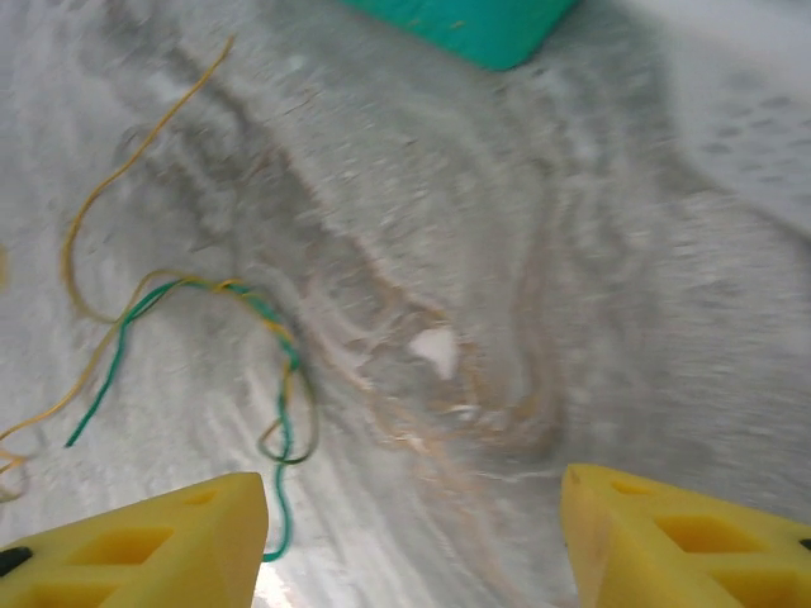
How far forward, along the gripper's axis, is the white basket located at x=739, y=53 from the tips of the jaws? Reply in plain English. Around 15.3 centimeters forward.
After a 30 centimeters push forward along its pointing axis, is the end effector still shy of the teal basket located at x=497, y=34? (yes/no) no
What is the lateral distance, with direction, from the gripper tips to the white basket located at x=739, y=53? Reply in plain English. Around 13.4 centimeters right.
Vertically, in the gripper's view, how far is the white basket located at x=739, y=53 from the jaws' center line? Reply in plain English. Estimate: 7.9 centimeters up.
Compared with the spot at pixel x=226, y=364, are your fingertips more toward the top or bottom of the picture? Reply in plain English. The fingertips are closer to the bottom edge than the spot at pixel x=226, y=364.
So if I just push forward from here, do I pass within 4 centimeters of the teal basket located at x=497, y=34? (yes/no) no
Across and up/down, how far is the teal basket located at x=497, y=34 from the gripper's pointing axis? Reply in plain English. It's 3.6 centimeters right and 8.6 centimeters up.
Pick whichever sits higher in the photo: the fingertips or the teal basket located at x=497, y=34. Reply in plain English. The teal basket located at x=497, y=34 is higher in the photo.
